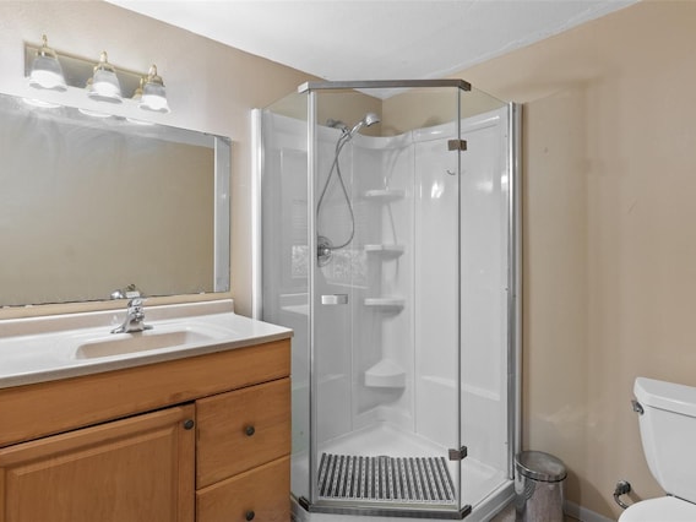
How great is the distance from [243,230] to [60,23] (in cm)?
107

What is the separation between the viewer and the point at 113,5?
5.53 feet

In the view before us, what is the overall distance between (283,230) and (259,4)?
96cm

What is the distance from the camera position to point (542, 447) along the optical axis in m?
2.00

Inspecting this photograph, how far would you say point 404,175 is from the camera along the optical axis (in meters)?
2.06

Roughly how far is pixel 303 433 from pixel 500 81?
2.02m

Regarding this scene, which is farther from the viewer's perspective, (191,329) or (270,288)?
(270,288)

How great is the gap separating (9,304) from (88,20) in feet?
3.74

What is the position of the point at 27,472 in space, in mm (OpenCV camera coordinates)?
(-821, 542, 1051)

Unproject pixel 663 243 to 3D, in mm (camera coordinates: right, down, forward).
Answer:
(1254, -70, 1598)

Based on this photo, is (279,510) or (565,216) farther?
(565,216)

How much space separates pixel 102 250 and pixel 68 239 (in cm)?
12

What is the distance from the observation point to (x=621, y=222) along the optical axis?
5.60 ft

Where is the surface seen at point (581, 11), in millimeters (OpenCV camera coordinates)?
(1011, -1079, 1746)

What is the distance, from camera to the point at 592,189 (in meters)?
1.79

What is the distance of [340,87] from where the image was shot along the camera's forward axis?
1.77 metres

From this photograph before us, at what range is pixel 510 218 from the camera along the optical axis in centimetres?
202

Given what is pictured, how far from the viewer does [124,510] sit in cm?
120

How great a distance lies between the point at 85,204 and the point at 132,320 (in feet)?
1.63

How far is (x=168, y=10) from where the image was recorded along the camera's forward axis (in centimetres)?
174

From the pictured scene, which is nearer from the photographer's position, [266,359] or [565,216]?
[266,359]
